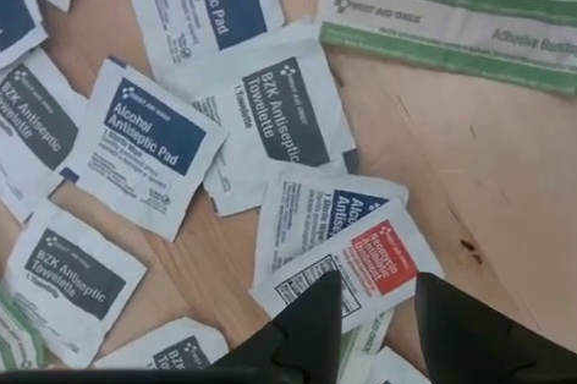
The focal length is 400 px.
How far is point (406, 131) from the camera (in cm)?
13.3
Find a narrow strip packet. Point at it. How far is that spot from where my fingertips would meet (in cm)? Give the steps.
Where the fingertips would meet: pixel (378, 286), depth ~ 10.9 cm
Narrow strip packet: pixel (378, 250), depth ~ 13.7 cm
Ahead = object depth - fingertip depth = 13.7 - 10.9 = 2.8 cm
Right of the fingertips ~ 0.3 cm
Down from the fingertips ~ -0.8 cm
Straight-line distance = sqrt(ahead**2 + right**2 + down**2) = sqrt(2.8**2 + 0.3**2 + (-0.8)**2) = 2.9 cm
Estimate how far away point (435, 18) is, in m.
0.13
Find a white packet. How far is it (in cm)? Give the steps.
Location: (73, 276)
Edge pixels: (11, 254), (117, 318)
Size in pixels = sqrt((117 - 11)**2 + (318 - 254)**2) = 124 px
Real size ~ 5.1 cm
Depth = focal length * real size / size in pixels = 400 * 5.1 / 124 = 16.5 cm
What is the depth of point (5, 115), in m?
0.15
